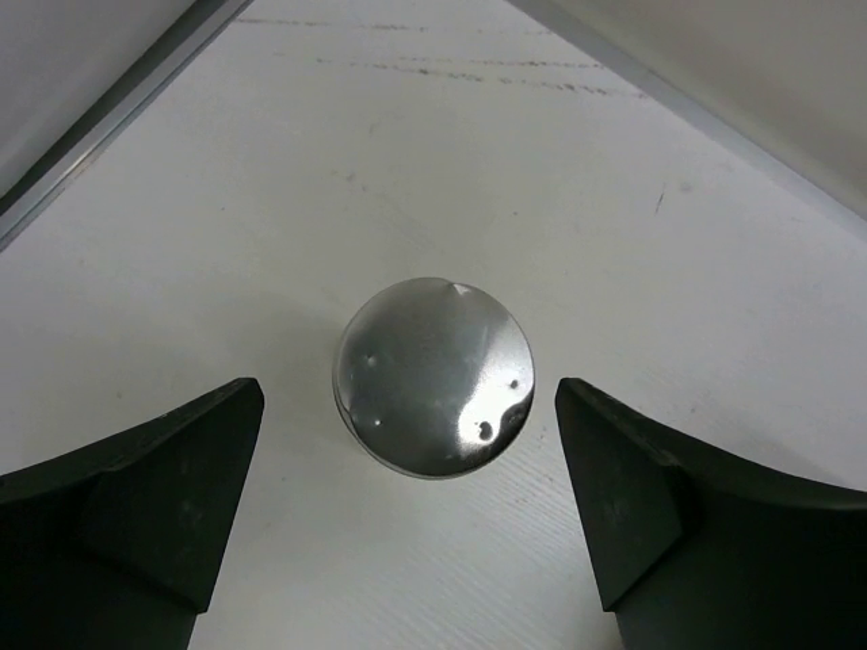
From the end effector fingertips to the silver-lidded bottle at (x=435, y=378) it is 0.9 centimeters.
